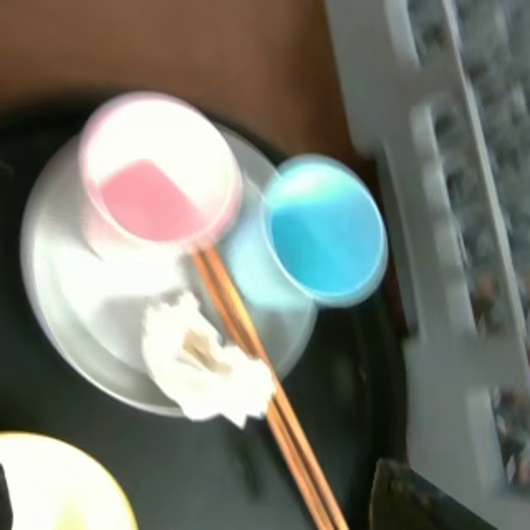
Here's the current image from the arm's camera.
For a two-finger grasp, how wide is the pink cup at (158, 166)? approximately 7.9cm
Distance of the pink cup at (158, 166) relative to the blue cup at (305, 245)? approximately 10.6cm
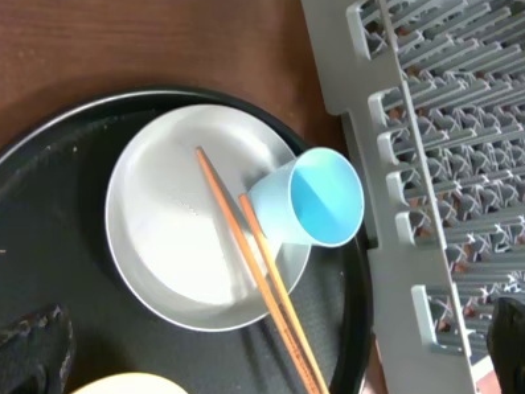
For a two-finger grasp, how wide is the blue cup at (307, 198)? approximately 9.1cm
